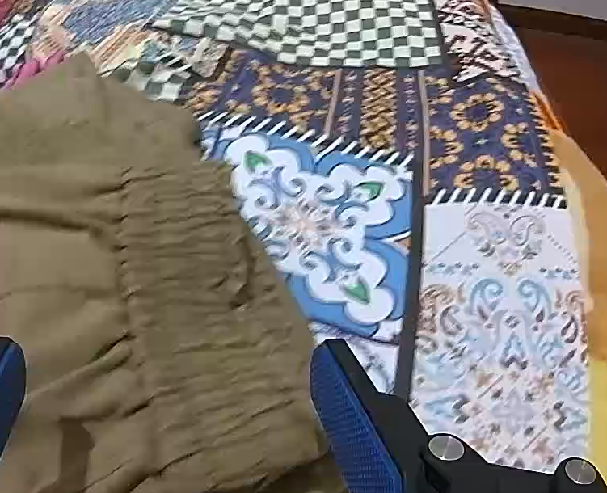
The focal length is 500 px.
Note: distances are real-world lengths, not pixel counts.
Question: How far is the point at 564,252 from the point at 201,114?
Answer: 262 mm

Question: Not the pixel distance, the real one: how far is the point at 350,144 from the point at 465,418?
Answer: 196 mm

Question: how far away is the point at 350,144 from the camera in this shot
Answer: 337 mm

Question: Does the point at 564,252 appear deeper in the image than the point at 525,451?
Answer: Yep

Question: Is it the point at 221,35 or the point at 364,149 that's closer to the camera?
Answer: The point at 364,149

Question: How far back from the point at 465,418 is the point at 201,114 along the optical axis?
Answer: 128 mm

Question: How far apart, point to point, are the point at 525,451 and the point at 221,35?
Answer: 389 mm

